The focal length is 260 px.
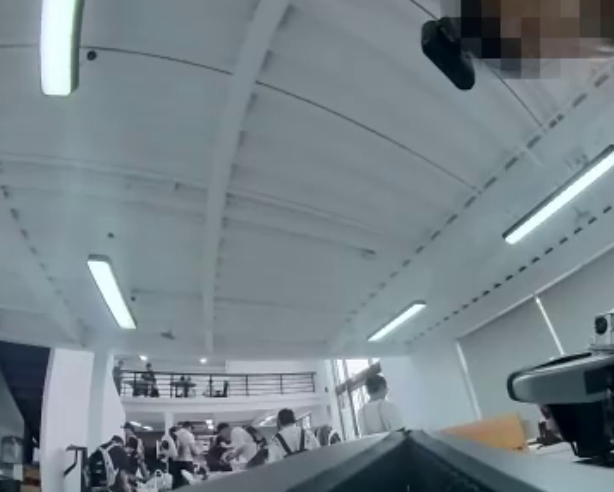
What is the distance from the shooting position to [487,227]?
215.5 cm

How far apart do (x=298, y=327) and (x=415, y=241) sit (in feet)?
7.143

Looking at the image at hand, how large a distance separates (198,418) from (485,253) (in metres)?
7.828

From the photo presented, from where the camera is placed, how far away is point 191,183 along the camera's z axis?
1822 millimetres

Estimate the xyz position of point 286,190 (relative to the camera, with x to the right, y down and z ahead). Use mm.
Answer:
(-149, -388, 1907)

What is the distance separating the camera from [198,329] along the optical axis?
3502mm

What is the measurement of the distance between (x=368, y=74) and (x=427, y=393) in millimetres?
5016

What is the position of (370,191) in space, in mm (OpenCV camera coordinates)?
(450, -410, 1911)

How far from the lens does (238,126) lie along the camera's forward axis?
1.426m

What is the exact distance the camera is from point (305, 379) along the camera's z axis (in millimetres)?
6791

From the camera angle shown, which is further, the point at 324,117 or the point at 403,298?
the point at 403,298

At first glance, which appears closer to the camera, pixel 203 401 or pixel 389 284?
pixel 389 284

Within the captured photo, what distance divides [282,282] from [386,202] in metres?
1.394

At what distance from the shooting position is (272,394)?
6.490m

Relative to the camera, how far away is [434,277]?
285.5 centimetres

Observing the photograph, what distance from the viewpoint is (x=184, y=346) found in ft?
11.798

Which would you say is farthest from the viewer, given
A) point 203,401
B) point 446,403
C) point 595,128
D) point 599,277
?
point 203,401

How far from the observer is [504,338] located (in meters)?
2.991

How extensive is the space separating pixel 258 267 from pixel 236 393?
5562 millimetres

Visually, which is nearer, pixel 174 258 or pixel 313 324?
pixel 174 258

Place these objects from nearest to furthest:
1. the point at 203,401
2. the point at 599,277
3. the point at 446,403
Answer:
the point at 599,277
the point at 446,403
the point at 203,401

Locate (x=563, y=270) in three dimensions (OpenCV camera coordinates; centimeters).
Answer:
(325.5, 17.4, 230.3)

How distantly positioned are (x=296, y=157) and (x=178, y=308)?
7.595 ft
